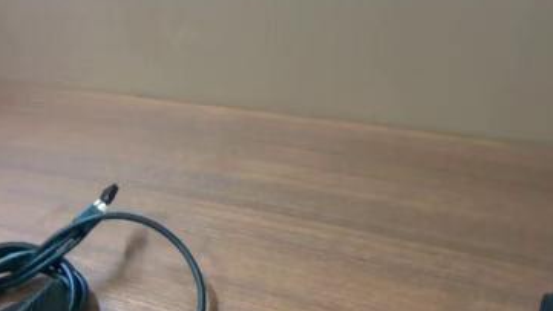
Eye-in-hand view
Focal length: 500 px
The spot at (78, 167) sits 577 millimeters from the camera.
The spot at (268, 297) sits 373 millimeters from the camera.
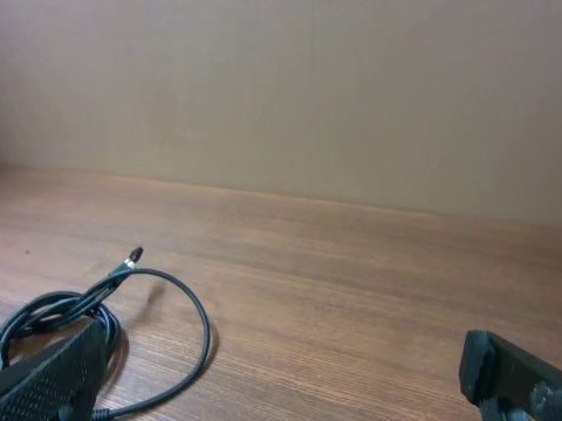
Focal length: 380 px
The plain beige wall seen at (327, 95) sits 587 millimeters from the camera.
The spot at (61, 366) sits 77 millimeters from the camera.
